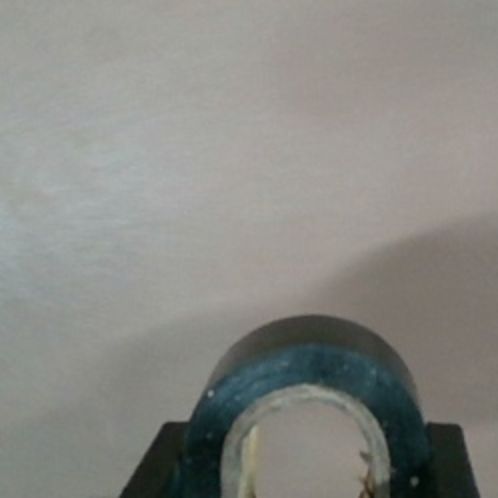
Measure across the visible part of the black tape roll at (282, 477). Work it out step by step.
True size: about 4.3 cm
Opposite edges: (185, 477), (423, 477)
Apparent size = 423 - 185 = 238 px
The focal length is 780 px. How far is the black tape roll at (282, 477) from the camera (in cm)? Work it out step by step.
Depth = focal length * true size / apparent size = 780 * 4.3 / 238 = 14.1 cm
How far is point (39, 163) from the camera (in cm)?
20.4
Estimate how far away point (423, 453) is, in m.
0.138
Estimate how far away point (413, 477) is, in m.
0.138
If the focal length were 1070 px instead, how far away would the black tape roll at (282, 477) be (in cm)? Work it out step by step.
Depth = focal length * true size / apparent size = 1070 * 4.3 / 238 = 19.3 cm
